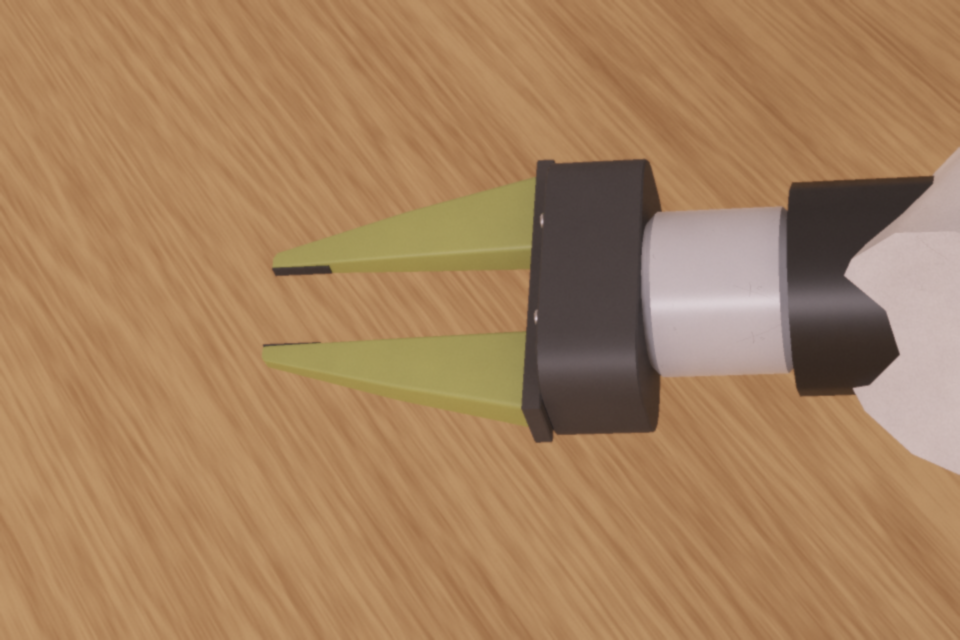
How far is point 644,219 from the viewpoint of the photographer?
76.2cm

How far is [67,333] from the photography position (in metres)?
1.028

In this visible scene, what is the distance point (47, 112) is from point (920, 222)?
557 millimetres

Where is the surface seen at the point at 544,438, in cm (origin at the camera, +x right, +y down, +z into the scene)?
(2.0, 3.7, 76.5)

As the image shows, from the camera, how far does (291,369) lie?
78.4 cm

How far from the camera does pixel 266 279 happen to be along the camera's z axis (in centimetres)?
105.9

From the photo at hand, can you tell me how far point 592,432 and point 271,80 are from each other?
459 mm

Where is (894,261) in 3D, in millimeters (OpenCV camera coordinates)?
(119, -17, 715)

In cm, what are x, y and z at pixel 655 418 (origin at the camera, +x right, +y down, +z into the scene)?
(5.4, 3.1, 77.1)

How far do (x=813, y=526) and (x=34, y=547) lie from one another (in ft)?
0.965

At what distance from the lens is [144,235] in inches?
42.59

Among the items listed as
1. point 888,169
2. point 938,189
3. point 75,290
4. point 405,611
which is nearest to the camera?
point 938,189

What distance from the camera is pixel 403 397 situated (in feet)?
2.538

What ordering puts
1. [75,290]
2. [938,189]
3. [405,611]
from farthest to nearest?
[75,290]
[405,611]
[938,189]

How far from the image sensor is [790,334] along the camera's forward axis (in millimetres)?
734

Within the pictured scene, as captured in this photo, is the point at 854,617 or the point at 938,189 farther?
the point at 854,617

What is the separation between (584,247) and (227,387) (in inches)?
11.25

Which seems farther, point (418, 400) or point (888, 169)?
point (888, 169)

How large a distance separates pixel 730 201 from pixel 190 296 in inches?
9.71

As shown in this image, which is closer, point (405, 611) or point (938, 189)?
point (938, 189)

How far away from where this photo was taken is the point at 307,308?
104.5cm

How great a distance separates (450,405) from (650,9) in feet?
1.687

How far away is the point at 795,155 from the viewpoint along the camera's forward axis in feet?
3.748
